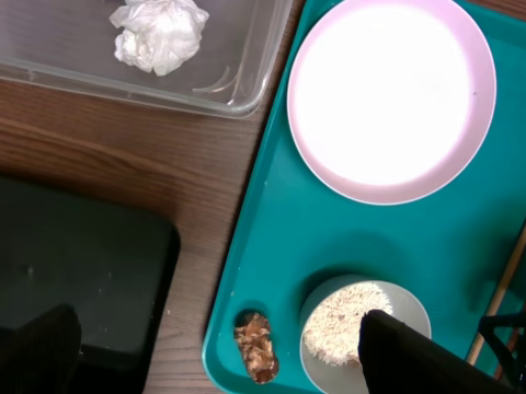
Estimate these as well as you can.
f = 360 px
[INFO] closer to TCP (the white tissue/the teal tray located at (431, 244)): the white tissue
